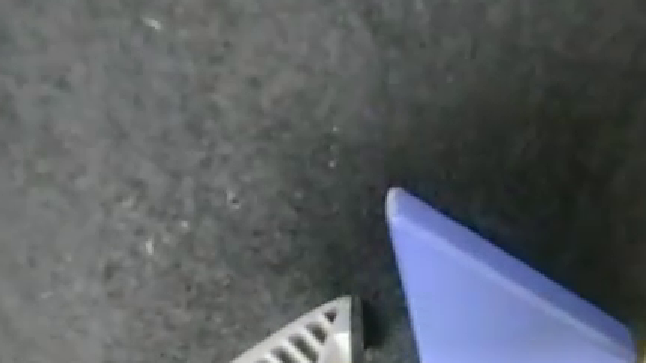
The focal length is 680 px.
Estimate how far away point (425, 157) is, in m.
0.095
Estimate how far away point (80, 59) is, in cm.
8.7
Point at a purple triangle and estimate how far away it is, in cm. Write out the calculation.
Location: (499, 347)
Edge pixels: (416, 346), (592, 305)
Size in pixels = √((592 - 416)² + (346 - 305)²) = 181 px
Physical size ≈ 2.8 cm
Depth = focal length × physical size / size in pixels = 680 × 2.8 / 181 = 10.5 cm
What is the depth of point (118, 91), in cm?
9.0
